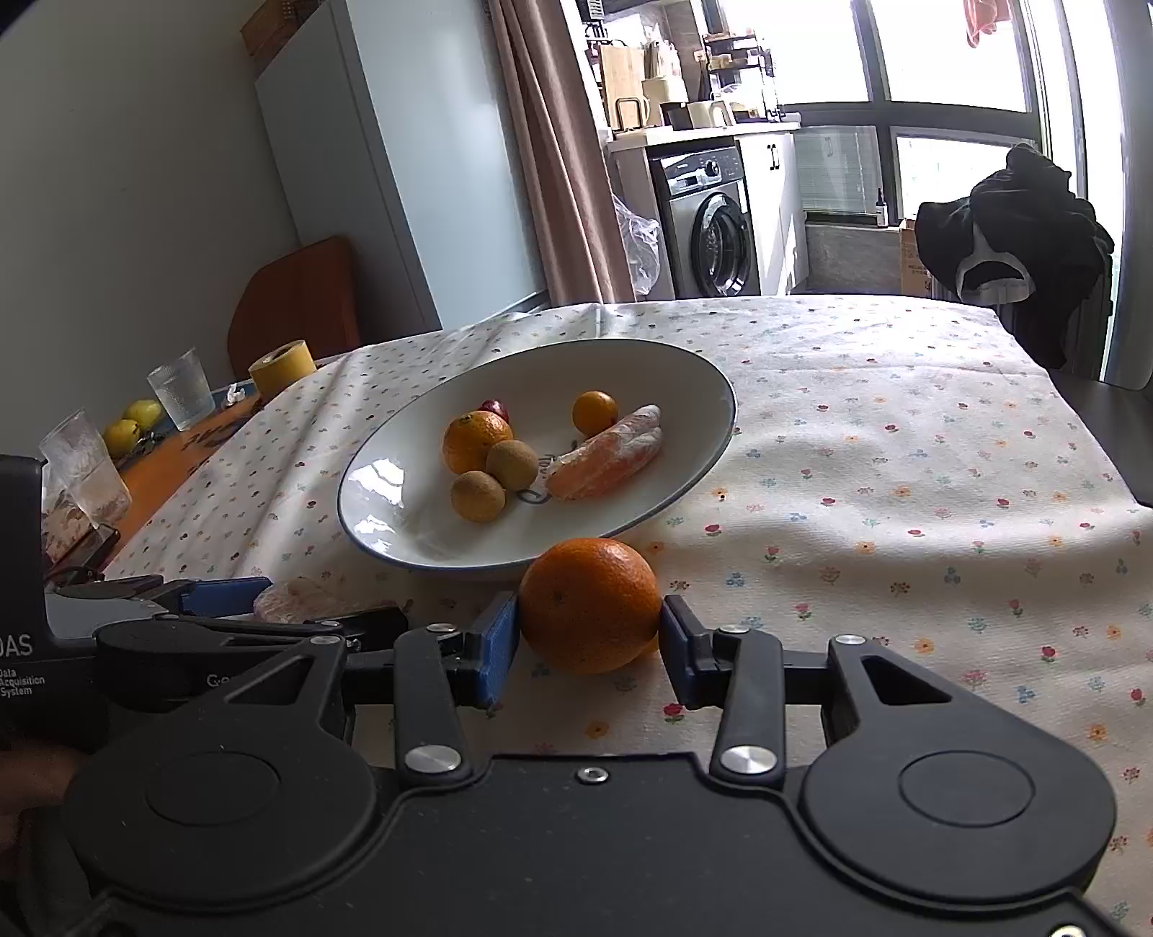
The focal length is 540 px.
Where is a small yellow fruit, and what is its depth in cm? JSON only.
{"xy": [478, 496], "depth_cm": 25.3}
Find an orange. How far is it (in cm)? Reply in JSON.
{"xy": [590, 597], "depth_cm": 12.9}
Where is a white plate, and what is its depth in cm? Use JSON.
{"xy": [398, 512], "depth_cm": 26.9}
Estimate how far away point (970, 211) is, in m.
0.79
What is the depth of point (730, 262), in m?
1.84
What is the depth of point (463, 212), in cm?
101.7
